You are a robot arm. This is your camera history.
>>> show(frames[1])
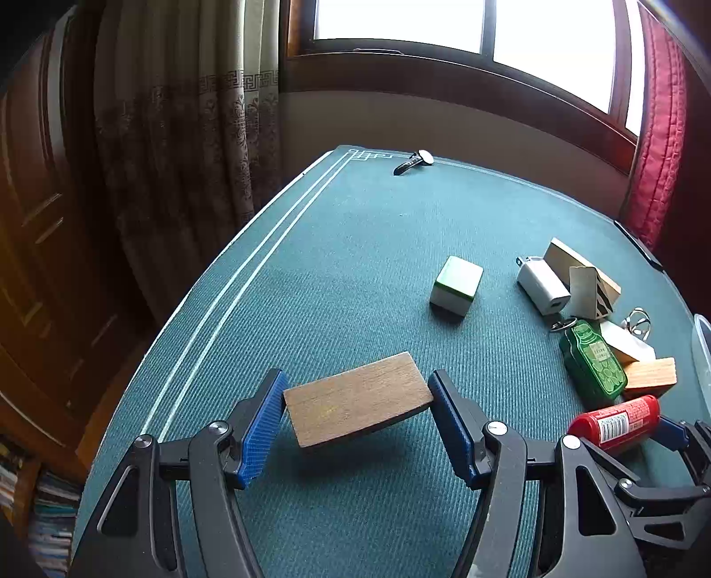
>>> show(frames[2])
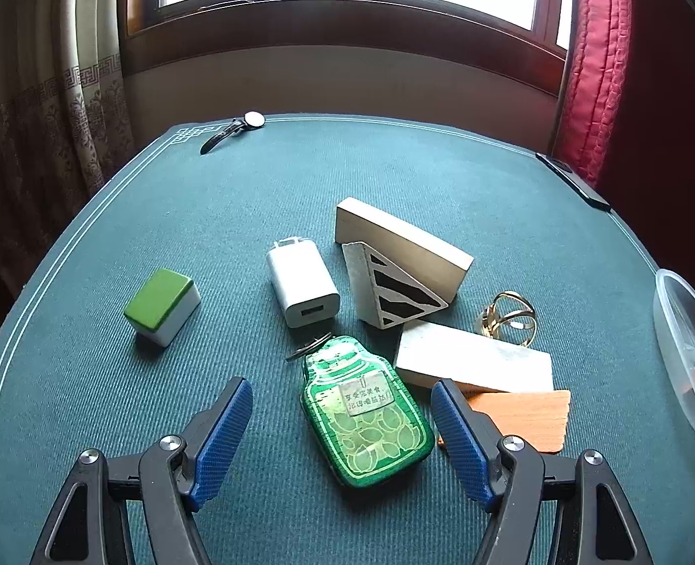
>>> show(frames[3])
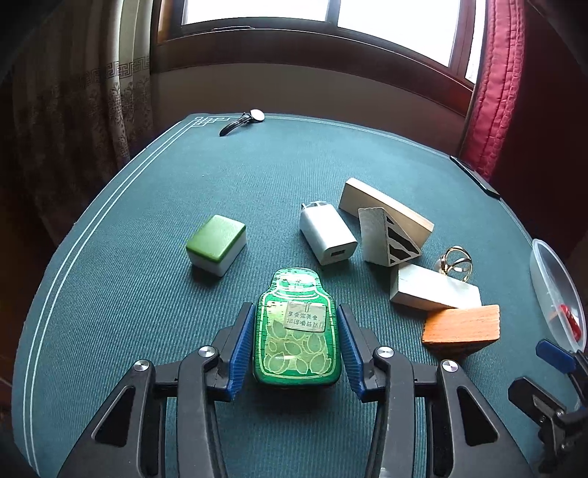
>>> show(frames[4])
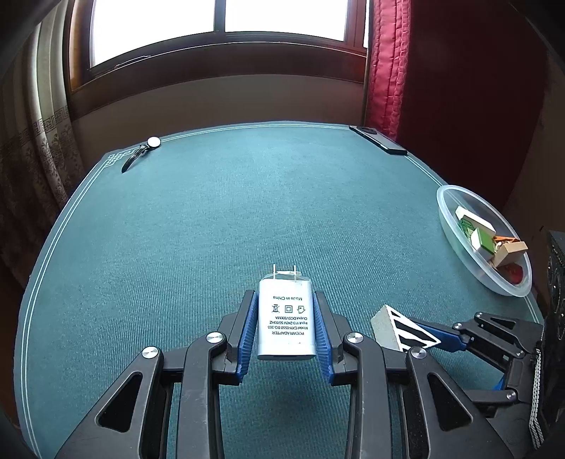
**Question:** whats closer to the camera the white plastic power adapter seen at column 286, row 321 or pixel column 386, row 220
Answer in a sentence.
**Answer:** Weighing the white plastic power adapter seen at column 286, row 321 against pixel column 386, row 220 for camera distance, the nearer is the white plastic power adapter seen at column 286, row 321.

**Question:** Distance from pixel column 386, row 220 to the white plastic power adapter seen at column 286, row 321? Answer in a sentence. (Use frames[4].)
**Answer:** From the white plastic power adapter seen at column 286, row 321 to pixel column 386, row 220 it is 20.4 cm.

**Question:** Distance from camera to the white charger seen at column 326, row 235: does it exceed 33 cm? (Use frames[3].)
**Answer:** No

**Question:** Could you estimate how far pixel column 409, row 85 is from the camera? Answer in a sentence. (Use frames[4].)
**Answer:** Along the camera's viewing axis, pixel column 409, row 85 is 38.3 cm out.

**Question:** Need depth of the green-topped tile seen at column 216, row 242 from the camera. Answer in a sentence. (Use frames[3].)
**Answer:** Measured from the camera, the green-topped tile seen at column 216, row 242 is 14.4 cm away.

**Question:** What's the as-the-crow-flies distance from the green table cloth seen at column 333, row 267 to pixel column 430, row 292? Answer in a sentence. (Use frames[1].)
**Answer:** The vector from the green table cloth seen at column 333, row 267 to pixel column 430, row 292 has a length of 7.4 cm.

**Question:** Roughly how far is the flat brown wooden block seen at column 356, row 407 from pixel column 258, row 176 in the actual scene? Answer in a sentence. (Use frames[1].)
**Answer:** Pixel column 258, row 176 lies at a distance from the flat brown wooden block seen at column 356, row 407 of about 73.4 cm.

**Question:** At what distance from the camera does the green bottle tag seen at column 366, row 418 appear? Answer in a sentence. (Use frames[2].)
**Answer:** The green bottle tag seen at column 366, row 418 lies at roughly 11.0 cm from the camera.

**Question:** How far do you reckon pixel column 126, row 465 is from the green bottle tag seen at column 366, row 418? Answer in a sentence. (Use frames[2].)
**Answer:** The distance separating pixel column 126, row 465 and the green bottle tag seen at column 366, row 418 is roughly 8.9 cm.

